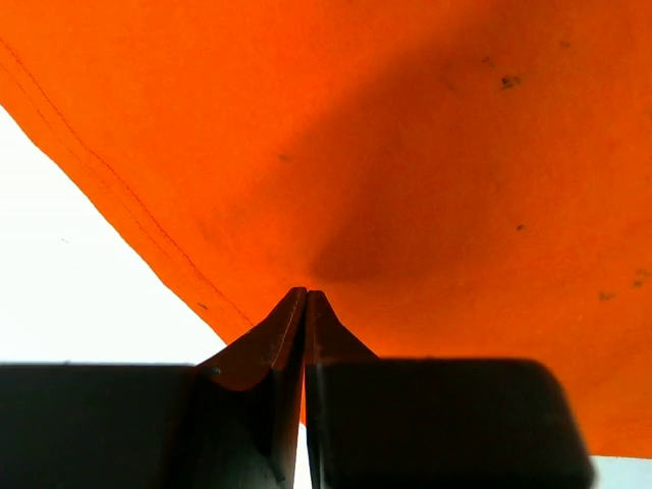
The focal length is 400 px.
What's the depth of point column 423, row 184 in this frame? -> around 12.9 cm
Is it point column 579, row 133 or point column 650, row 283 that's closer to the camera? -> point column 579, row 133
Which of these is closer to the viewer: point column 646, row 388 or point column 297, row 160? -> point column 297, row 160
